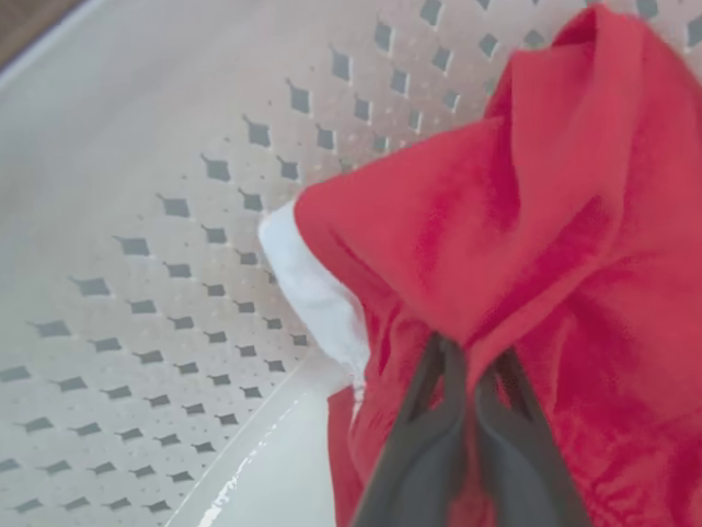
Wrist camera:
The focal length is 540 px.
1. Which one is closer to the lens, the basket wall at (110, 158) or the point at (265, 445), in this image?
basket wall at (110, 158)
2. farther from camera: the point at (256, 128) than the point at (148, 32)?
yes
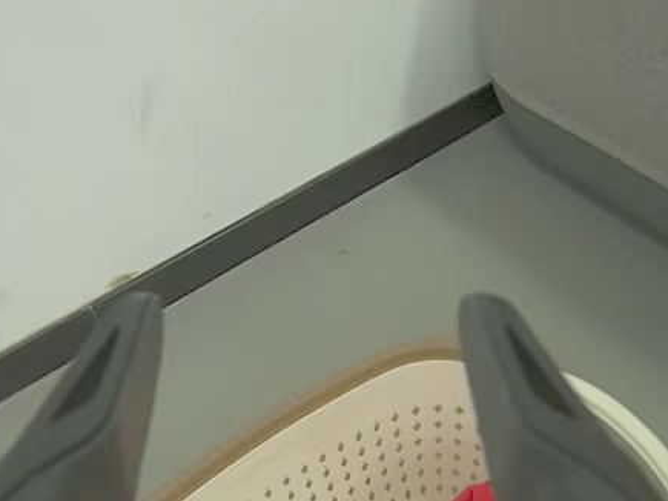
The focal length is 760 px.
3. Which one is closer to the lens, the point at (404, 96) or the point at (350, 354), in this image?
point at (350, 354)
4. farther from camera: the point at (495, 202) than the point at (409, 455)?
yes
